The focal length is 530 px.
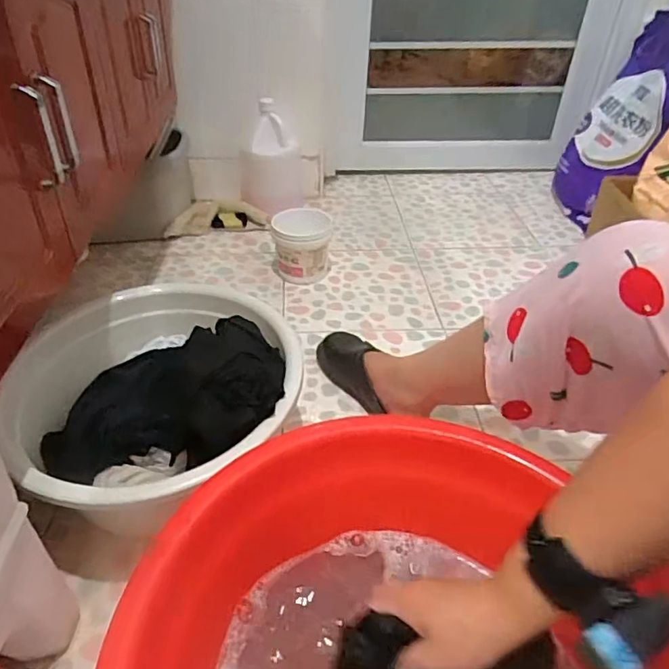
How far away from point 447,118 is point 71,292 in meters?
1.069

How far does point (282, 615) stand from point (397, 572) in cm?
13.7

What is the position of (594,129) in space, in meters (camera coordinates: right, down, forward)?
(0.627, -0.500, 1.285)

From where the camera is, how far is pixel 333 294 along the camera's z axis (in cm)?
108.5

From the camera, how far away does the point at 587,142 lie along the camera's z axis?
129.5 cm

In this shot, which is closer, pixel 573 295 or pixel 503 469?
pixel 573 295

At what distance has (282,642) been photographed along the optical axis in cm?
54.8

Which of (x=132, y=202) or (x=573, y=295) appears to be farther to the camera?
(x=132, y=202)

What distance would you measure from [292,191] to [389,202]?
265 mm

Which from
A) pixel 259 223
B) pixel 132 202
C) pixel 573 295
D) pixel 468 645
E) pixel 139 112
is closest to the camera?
pixel 468 645

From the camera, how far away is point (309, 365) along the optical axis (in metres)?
0.915

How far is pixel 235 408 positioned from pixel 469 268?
0.716 meters

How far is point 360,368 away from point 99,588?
0.448m

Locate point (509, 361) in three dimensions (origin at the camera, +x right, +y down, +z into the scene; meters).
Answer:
(0.190, 0.027, 0.593)

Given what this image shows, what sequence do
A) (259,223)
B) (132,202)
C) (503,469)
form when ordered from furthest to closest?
(259,223), (132,202), (503,469)

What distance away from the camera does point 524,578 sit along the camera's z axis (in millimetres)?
388

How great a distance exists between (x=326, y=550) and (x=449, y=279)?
2.209 feet

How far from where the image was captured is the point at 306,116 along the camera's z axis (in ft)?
4.288

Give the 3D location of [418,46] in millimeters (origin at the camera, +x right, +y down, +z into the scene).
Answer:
(212, -733, 1300)

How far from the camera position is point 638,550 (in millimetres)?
362

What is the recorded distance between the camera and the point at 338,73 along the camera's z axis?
1.332m

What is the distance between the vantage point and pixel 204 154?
1.303m

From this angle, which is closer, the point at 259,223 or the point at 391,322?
the point at 391,322
